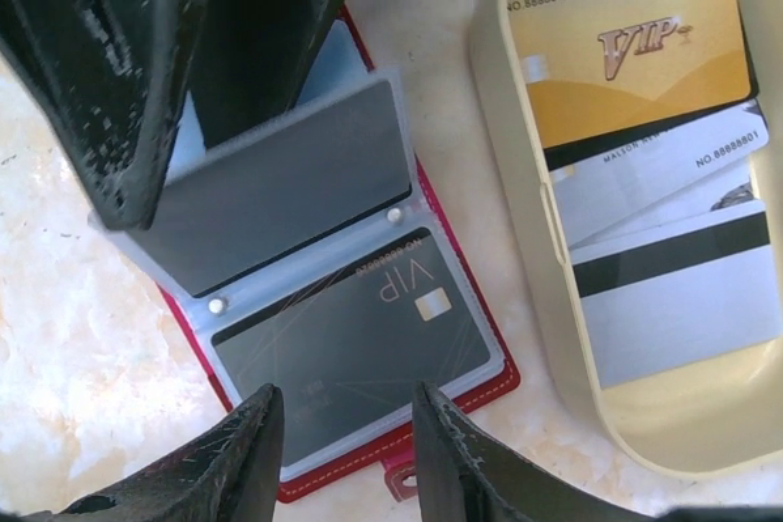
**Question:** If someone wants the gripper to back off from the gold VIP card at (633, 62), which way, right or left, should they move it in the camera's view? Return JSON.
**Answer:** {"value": "left"}

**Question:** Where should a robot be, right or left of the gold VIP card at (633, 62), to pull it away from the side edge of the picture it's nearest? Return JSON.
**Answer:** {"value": "left"}

